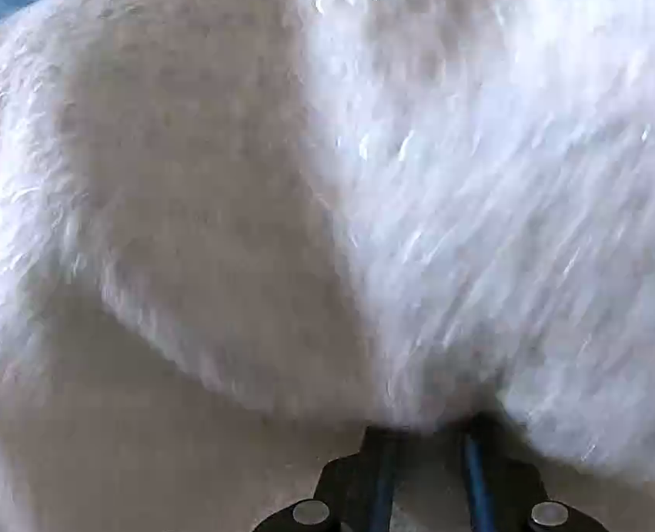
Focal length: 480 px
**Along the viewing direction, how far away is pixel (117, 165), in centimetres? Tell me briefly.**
From the viewpoint of this photo, pixel (117, 165) is 13.3 centimetres away.

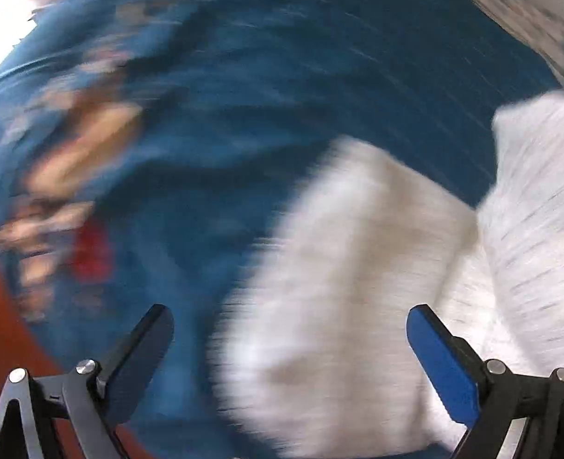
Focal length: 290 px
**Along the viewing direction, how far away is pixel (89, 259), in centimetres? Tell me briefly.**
From the viewpoint of this photo, pixel (89, 259) is 21.3 centimetres away.

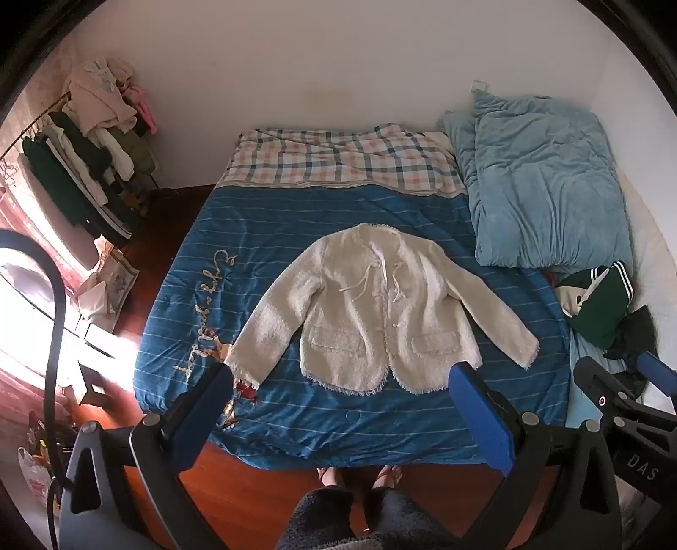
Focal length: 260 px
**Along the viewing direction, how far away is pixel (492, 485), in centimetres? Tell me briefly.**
From the viewpoint of this photo, pixel (492, 485) is 74.8 centimetres away.

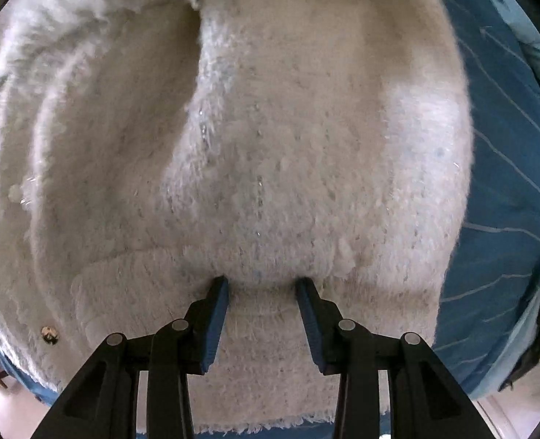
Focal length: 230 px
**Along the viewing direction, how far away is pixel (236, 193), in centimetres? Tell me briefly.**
From the viewpoint of this photo, pixel (236, 193) is 11.0 centimetres away.

